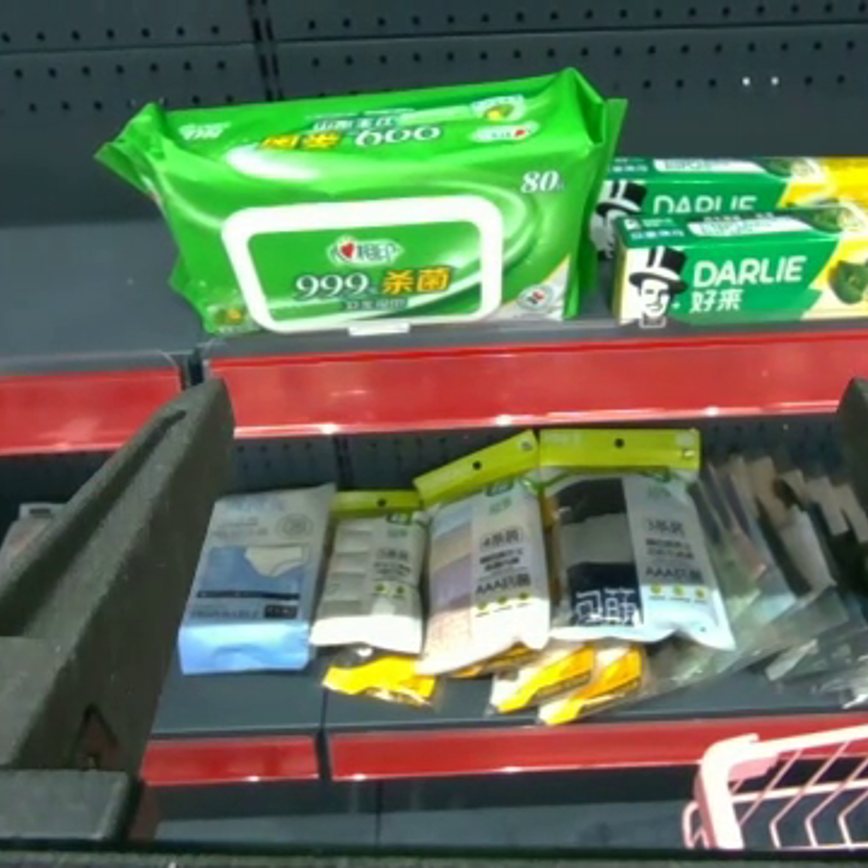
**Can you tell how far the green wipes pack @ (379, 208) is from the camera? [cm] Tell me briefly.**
The green wipes pack @ (379, 208) has a depth from the camera of 32.3 centimeters.

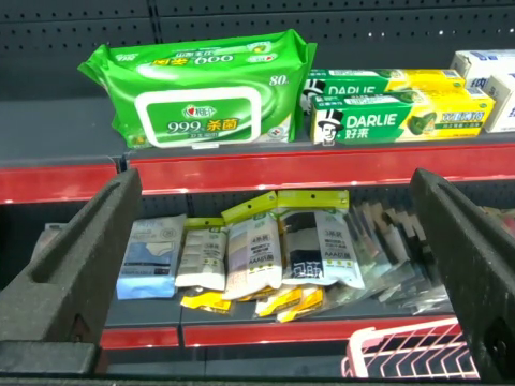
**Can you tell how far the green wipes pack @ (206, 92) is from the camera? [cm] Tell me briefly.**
The green wipes pack @ (206, 92) has a depth from the camera of 32.0 centimeters.

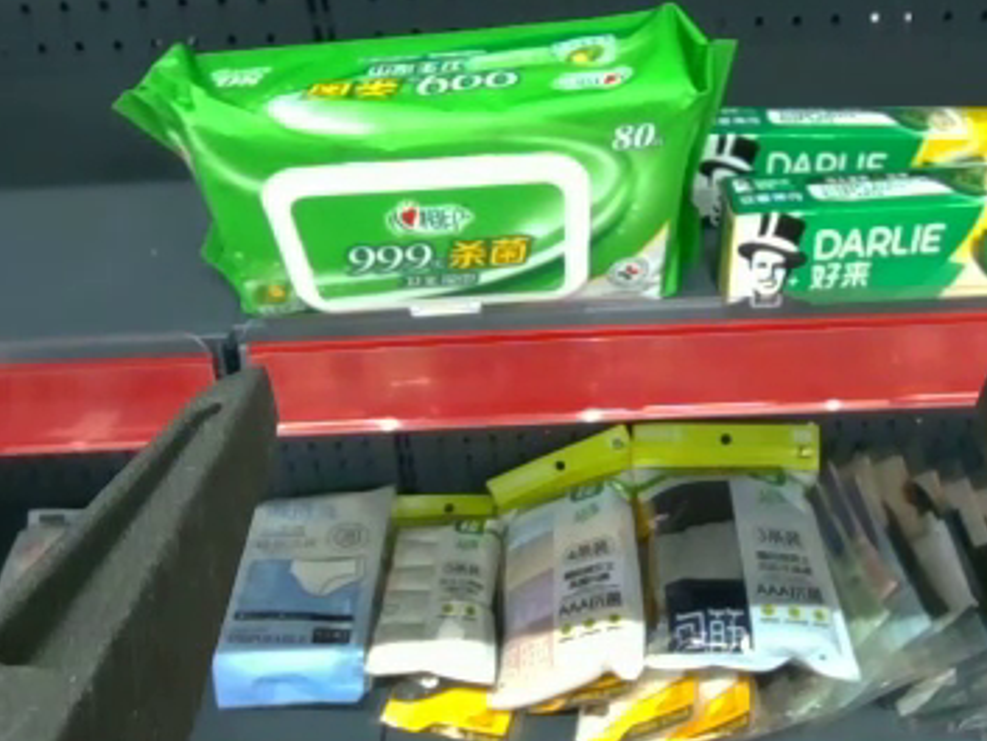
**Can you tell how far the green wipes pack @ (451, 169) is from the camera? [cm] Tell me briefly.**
The green wipes pack @ (451, 169) has a depth from the camera of 32.0 centimeters.

